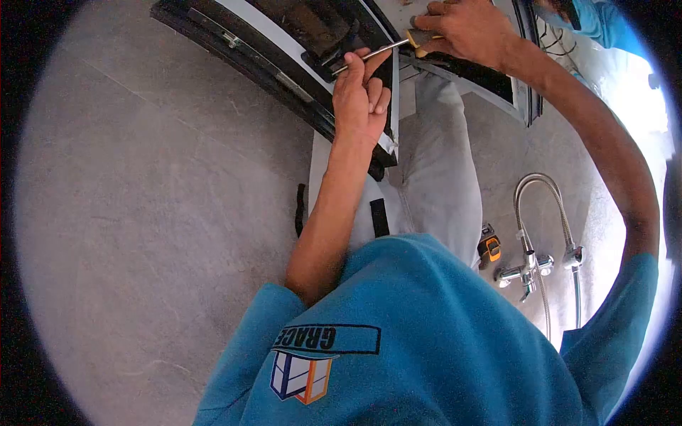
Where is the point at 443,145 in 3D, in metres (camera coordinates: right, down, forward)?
(0.196, -0.131, 0.403)

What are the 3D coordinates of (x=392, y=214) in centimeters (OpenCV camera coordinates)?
(7.9, 0.8, 38.2)

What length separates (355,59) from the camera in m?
0.223

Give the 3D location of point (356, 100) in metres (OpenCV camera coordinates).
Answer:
(0.009, -0.128, 0.234)

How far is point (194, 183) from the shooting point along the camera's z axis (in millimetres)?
274

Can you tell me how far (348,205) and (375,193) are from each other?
0.135 metres

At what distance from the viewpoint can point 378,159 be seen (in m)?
0.397

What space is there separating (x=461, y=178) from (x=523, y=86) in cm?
22.3

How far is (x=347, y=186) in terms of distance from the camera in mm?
268

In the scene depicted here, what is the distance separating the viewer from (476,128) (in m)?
0.692

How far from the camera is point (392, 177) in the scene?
0.473m

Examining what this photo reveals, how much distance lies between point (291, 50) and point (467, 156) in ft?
1.251

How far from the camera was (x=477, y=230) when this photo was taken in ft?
1.158

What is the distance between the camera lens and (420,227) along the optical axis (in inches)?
14.41

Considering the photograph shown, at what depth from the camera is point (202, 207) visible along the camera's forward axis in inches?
10.94
